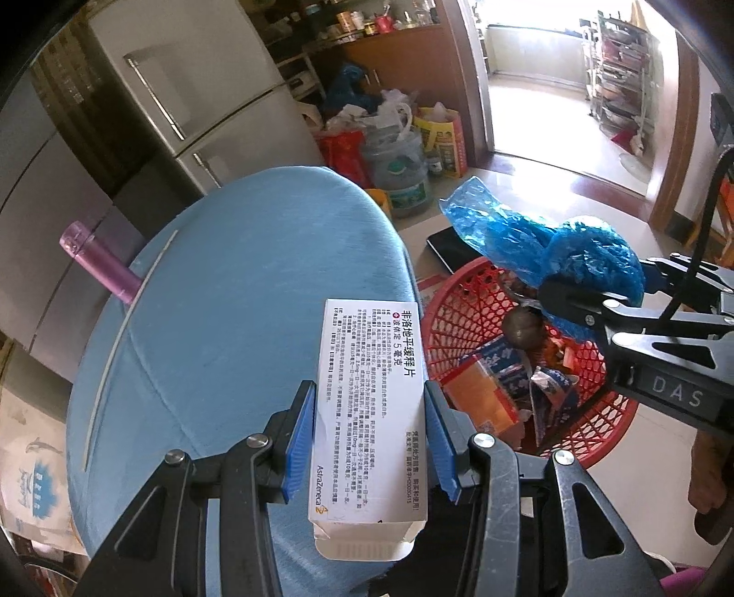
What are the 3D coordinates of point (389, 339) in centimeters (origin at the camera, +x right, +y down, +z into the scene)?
(1.0, 1.1, 12.5)

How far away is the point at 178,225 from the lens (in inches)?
21.57

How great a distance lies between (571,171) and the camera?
106.2 cm

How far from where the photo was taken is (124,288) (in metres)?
0.413

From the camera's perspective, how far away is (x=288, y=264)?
0.309 m

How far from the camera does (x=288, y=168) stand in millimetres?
477

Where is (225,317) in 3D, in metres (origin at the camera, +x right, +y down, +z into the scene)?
(-0.164, 0.004, 0.299)

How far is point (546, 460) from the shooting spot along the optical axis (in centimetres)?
6.7

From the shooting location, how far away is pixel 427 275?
461 mm

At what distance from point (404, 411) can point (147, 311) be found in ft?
1.627

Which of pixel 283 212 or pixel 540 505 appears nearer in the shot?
pixel 540 505

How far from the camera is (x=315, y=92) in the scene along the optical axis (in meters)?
1.211

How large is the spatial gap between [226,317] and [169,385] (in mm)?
116

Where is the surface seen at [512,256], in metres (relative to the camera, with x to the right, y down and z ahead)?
(0.084, -0.033, 0.144)

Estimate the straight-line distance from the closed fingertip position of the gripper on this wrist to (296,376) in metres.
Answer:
0.115

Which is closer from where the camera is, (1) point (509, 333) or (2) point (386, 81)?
(1) point (509, 333)

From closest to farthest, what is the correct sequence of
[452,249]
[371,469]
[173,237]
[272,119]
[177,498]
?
[177,498] < [371,469] < [452,249] < [173,237] < [272,119]

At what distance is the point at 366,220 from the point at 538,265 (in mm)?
214

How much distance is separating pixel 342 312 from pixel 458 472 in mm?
87

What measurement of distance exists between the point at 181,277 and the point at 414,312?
42.8cm

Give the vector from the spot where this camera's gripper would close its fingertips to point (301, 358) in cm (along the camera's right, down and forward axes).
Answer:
(-5.5, 0.3, 10.6)

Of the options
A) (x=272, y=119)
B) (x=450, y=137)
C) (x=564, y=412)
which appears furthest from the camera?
(x=450, y=137)

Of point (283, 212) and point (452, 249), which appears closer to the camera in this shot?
point (283, 212)

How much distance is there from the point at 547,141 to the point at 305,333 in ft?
6.298

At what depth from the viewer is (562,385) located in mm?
236

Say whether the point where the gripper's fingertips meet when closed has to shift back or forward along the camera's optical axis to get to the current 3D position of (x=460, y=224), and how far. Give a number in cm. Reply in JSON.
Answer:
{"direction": "forward", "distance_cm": 2.4}

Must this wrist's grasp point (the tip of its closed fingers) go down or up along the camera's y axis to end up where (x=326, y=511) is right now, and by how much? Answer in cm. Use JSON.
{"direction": "down", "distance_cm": 3.7}
